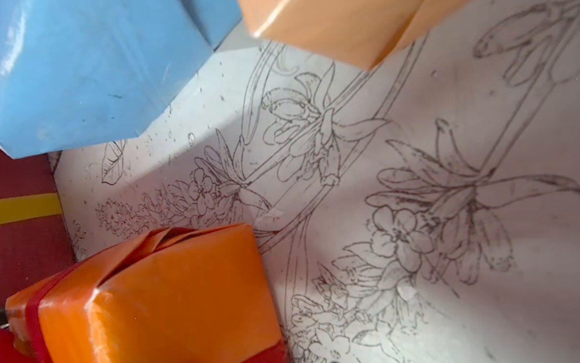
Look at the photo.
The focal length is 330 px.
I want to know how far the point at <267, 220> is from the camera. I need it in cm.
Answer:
15.0cm
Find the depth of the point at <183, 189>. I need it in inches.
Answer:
7.1in
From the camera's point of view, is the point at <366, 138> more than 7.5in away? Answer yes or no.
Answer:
no
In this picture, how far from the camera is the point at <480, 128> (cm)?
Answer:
10.2cm
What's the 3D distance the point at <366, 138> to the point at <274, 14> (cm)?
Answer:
6.6cm
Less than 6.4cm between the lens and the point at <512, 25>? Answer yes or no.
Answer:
no
